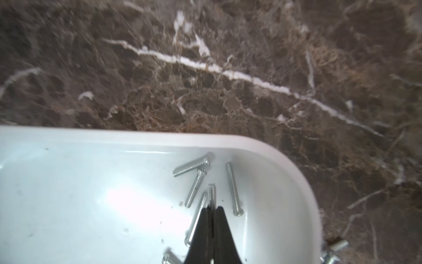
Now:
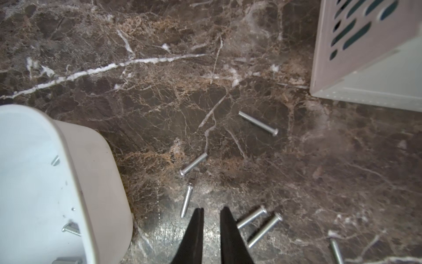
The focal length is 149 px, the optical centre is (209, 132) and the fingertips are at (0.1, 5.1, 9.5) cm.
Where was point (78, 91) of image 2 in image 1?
[233, 97]
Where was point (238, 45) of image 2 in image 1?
[416, 145]
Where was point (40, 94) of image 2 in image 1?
[180, 71]
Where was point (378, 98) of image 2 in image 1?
out of view
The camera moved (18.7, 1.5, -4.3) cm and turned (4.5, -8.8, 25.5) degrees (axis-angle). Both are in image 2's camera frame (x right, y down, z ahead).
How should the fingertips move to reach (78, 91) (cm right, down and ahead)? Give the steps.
Same point in image 1: (233, 97)
Lens distortion: small
With the camera's turn undone = (233, 97) rotated by (-4.5, 8.8, -25.5) degrees = (241, 96)
Parallax in x = 241 - 78 = 163 px
Pixels from centre = 241 - 209 = 32 px
Depth = (focal length * move right - pixels from centre * move ahead) / parallax = (149 * 18.7 - 32 * (-4.3)) / 163 = (2786.3 - (-137.6)) / 163 = 2923.9 / 163 = 17.9 cm
Right of the camera ≈ -15.8 cm
Down from the camera ≈ -4.6 cm
Offset = (right, down, depth) - fingertips = (-15.8, -4.6, 17.9) - (0.1, 5.1, 9.5) = (-15.9, -9.7, 8.4) cm
Between the fingers? no
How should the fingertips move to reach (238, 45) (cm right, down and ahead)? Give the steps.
Same point in image 1: (416, 145)
Lens distortion: small
With the camera's turn undone = (416, 145) rotated by (-4.5, 8.8, -25.5) degrees = (479, 41)
Parallax in x = 479 - 238 = 241 px
Pixels from centre = 479 - 209 = 270 px
Depth = (focal length * move right - pixels from centre * move ahead) / parallax = (149 * 18.7 - 270 * (-4.3)) / 241 = (2786.3 - (-1161)) / 241 = 3947.3 / 241 = 16.4 cm
Right of the camera ≈ 3.3 cm
Down from the camera ≈ -9.0 cm
Offset = (right, down, depth) - fingertips = (3.3, -9.0, 16.4) - (0.1, 5.1, 9.5) = (3.2, -14.1, 6.9) cm
Between the fingers? no
